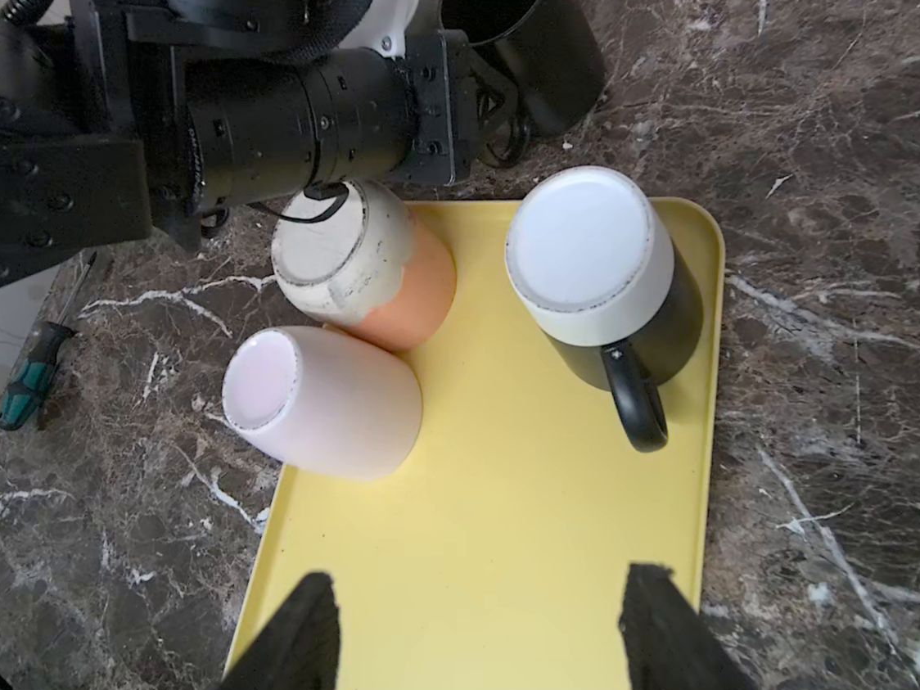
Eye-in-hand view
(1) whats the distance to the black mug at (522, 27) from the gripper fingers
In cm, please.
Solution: About 28.5 cm
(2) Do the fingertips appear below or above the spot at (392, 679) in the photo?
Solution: Above
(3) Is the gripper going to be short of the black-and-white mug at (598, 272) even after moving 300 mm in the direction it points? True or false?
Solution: False
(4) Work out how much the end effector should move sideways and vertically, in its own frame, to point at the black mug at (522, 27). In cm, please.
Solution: 2.7 cm right, 6.8 cm up
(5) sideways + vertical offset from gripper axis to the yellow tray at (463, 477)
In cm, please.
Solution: 0.8 cm left, 16.2 cm down
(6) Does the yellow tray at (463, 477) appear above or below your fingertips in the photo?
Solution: Above
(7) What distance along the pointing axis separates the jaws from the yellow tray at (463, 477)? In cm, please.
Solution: About 18.7 cm
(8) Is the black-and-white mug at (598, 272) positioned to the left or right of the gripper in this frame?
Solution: Right
